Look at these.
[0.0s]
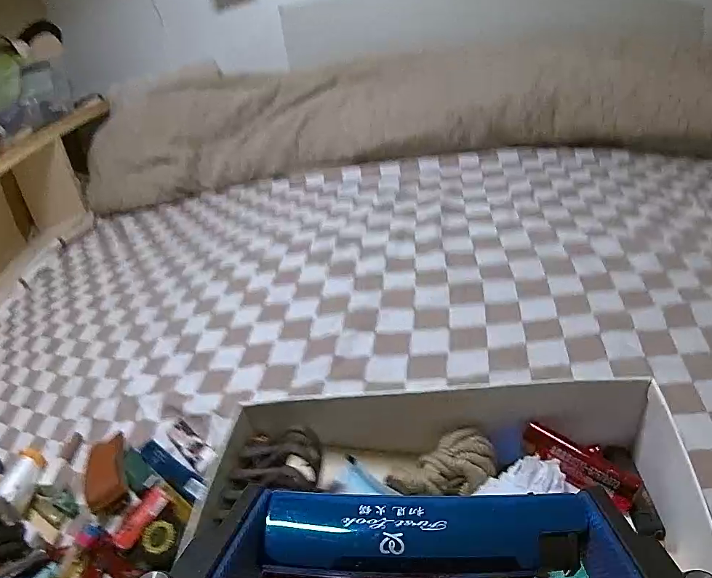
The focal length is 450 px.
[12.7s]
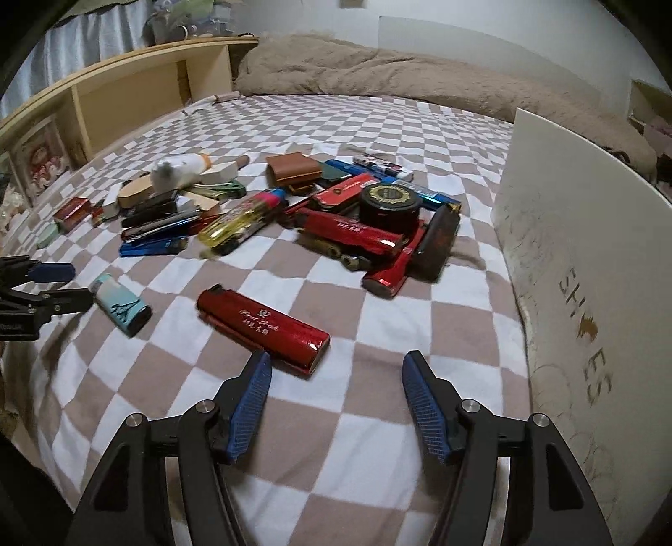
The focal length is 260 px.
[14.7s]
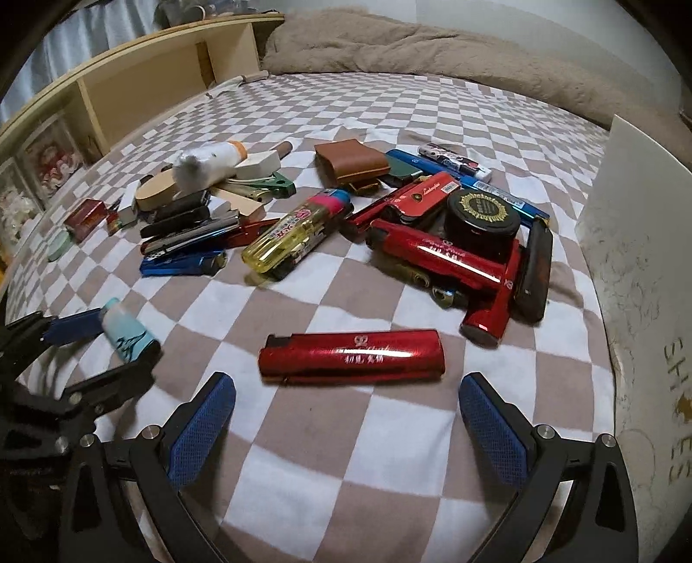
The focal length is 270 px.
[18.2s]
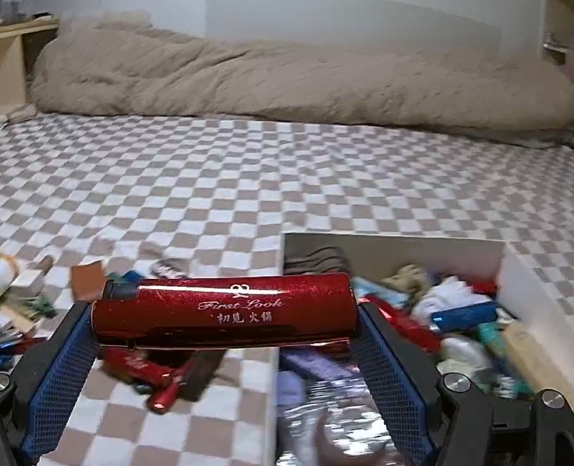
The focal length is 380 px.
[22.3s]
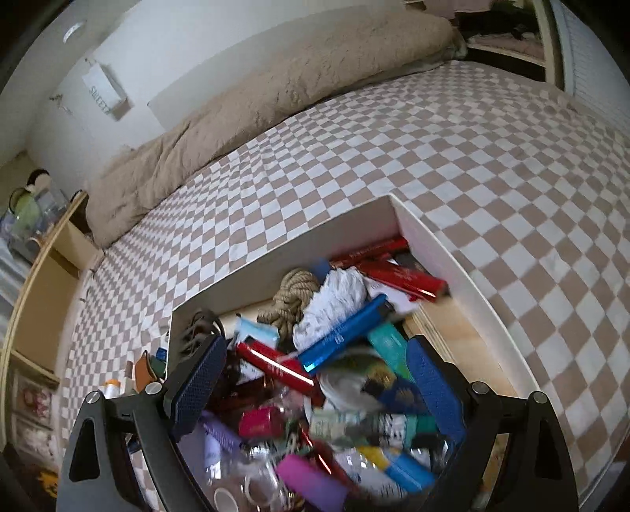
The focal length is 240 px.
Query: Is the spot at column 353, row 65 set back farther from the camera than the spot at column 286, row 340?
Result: Yes
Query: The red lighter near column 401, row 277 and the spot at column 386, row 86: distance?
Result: 31.8 in
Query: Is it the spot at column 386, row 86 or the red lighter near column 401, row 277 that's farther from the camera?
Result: The spot at column 386, row 86
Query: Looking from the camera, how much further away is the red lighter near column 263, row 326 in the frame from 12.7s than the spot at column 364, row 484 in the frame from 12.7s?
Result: 1.7 in
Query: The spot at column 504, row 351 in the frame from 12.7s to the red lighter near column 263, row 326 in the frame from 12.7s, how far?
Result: 5.1 in
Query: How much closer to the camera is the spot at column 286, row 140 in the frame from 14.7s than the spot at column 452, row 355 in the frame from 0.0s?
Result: 5.3 in
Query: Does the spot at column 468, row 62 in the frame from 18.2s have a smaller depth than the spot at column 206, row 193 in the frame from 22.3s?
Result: No
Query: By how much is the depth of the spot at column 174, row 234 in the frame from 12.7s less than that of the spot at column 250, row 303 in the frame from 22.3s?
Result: 2.5 in
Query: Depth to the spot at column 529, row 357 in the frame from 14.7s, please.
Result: 4.2 in
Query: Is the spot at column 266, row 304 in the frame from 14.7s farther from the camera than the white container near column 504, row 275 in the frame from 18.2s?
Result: No
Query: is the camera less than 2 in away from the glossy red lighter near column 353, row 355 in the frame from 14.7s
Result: No
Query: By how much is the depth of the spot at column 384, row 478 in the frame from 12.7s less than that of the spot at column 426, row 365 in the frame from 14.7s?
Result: 1.0 in
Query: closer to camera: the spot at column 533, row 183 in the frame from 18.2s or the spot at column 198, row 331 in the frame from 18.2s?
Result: The spot at column 198, row 331 in the frame from 18.2s
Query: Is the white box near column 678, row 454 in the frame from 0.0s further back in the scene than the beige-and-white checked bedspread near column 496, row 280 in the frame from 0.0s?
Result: No
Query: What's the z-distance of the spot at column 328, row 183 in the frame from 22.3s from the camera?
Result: 17.2 in
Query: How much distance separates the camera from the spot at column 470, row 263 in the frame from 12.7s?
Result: 6.6 in
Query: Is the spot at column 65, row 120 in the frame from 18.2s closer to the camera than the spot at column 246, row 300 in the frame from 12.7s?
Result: No
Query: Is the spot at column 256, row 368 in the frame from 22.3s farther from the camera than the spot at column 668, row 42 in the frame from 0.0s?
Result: No
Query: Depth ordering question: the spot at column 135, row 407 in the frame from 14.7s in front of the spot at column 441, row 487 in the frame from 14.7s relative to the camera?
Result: No
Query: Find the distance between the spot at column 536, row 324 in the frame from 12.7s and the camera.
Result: 4.5 in
